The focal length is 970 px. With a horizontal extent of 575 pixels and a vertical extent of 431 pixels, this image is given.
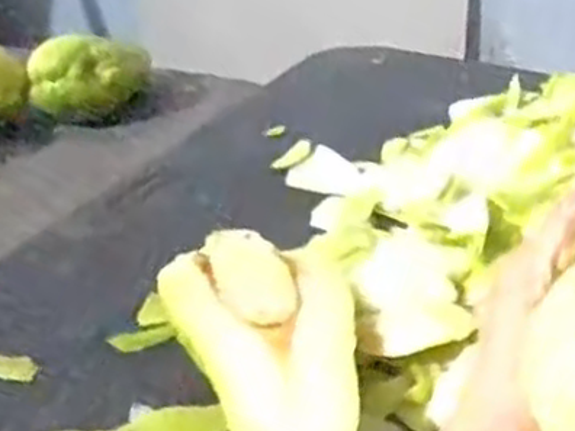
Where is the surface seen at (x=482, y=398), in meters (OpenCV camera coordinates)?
(0.059, 0.056, 0.289)

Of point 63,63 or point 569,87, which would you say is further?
point 63,63

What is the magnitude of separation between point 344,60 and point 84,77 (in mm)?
231

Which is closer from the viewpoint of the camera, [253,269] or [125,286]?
[253,269]

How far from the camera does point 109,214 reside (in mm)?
677

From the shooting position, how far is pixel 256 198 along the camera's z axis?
74.8 centimetres

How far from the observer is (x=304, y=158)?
2.430 feet

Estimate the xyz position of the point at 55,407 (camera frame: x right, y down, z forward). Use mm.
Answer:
(-135, 113, 585)

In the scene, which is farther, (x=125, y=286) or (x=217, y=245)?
(x=125, y=286)

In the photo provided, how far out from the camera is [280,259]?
539mm

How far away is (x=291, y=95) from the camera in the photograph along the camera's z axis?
2.742ft

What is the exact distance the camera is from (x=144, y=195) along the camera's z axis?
0.701 meters

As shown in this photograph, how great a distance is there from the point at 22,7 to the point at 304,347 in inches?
68.65

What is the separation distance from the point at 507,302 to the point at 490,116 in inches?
16.12

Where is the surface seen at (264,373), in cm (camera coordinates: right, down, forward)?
(-1.0, 7.3, 44.8)

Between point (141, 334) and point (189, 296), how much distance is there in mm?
64

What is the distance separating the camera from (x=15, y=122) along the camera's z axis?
86.8 centimetres

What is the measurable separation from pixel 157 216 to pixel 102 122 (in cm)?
22.0

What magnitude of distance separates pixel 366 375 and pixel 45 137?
47.4cm

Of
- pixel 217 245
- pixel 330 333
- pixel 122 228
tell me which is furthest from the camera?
pixel 122 228

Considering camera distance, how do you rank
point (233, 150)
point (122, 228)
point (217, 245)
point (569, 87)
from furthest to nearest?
point (233, 150) → point (122, 228) → point (569, 87) → point (217, 245)

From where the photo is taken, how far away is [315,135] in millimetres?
813

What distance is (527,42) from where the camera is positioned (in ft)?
5.330
